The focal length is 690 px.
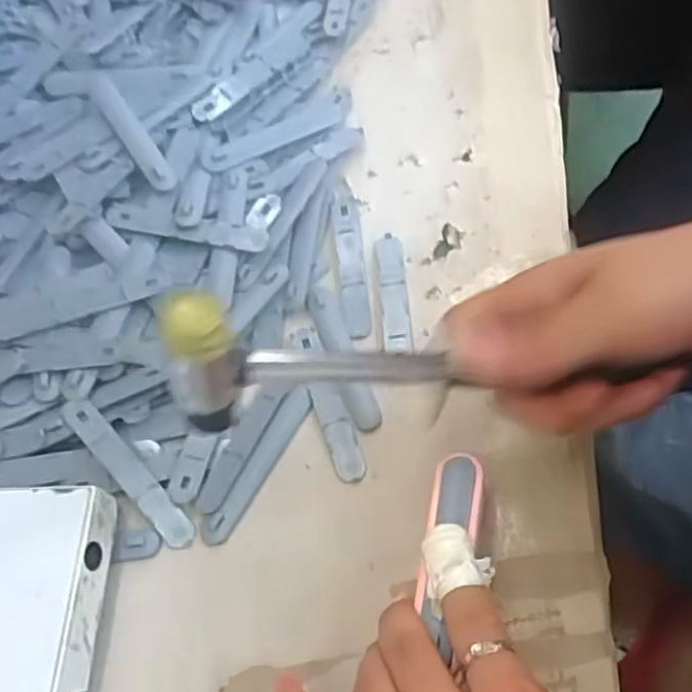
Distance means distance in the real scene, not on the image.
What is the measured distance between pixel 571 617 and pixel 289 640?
0.136 metres

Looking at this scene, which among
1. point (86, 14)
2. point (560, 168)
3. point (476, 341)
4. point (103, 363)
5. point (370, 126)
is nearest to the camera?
point (476, 341)

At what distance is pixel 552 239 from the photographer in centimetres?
40.1

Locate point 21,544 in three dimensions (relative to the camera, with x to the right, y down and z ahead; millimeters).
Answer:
(-147, 94, 331)

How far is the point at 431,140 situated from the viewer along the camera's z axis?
0.462m

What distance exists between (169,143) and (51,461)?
0.201 meters

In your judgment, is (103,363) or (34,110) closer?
(103,363)

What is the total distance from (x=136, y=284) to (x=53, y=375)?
2.57 inches

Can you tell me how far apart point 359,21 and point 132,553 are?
0.382 m

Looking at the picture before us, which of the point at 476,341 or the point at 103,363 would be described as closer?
the point at 476,341

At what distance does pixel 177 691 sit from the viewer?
316mm

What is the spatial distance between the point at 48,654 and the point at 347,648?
0.426 feet

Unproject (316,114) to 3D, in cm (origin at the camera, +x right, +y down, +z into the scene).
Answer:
(-1.4, -14.1, 48.1)

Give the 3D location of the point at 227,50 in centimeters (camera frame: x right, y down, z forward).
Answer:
(-7.0, -18.3, 50.2)

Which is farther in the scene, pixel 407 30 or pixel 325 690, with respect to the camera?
pixel 407 30

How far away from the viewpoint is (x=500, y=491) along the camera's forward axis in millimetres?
333

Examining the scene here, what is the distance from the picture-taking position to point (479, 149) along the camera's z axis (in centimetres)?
45.1

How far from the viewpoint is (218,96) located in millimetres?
478

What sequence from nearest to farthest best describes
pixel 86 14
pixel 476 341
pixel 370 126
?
1. pixel 476 341
2. pixel 370 126
3. pixel 86 14

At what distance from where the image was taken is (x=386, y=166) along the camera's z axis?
1.502 feet

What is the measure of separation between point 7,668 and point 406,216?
31.4 centimetres

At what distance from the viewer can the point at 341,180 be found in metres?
0.451

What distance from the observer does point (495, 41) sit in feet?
1.587
